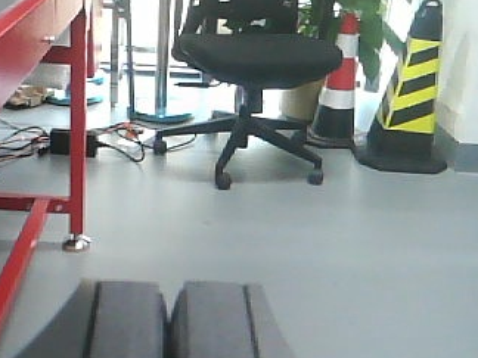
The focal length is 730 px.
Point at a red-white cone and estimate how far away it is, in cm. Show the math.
Pixel: (334, 125)
Endpoints: (328, 146), (348, 12)
Size in pixels = √((348 - 328)² + (146 - 12)²) = 135 px
Real size ≈ 53.0 cm
Distance from the camera = focal length × real size / size in pixels = 730 × 53.0 / 135 = 286.6 cm
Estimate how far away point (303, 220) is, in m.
2.28
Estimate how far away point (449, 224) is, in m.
2.30
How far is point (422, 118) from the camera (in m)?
2.71
